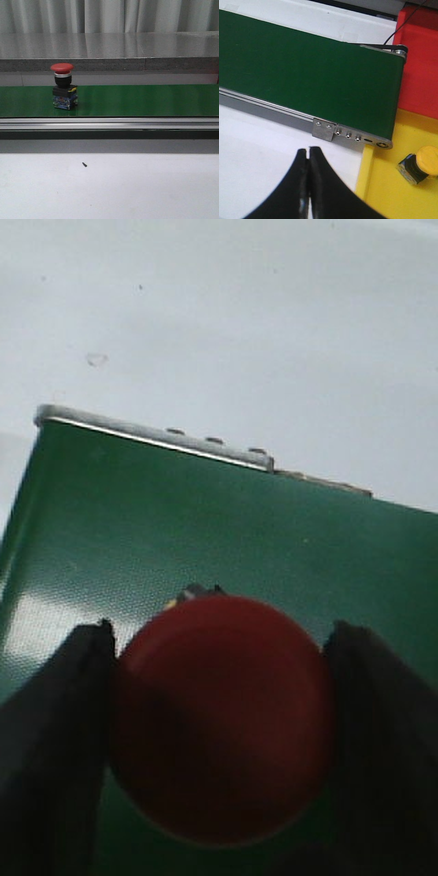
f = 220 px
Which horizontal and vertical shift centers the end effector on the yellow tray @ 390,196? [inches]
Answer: 4.7 inches right and 6.9 inches down, then it's aligned.
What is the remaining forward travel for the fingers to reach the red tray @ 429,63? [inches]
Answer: 14.1 inches ahead.
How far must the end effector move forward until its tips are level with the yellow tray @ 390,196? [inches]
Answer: Approximately 6.7 inches.
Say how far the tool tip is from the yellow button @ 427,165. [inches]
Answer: Around 9.0 inches, I'd say.
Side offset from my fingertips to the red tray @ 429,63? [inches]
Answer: Looks like 9.5 inches right.
